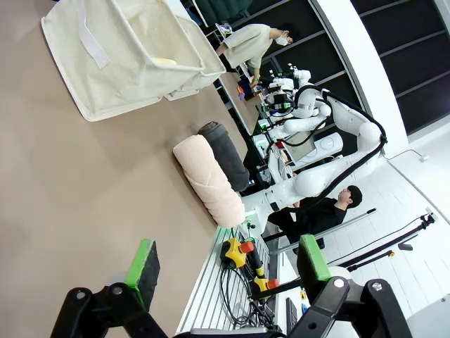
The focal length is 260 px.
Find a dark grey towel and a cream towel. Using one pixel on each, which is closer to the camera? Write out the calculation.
Dark grey towel: at (224, 156), depth ≈ 67.5 cm
Cream towel: at (209, 182), depth ≈ 52.2 cm
Comparison: 52.2 < 67.5
Closer: cream towel
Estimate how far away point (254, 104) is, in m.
2.891
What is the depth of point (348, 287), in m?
0.090
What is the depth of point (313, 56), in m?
4.065
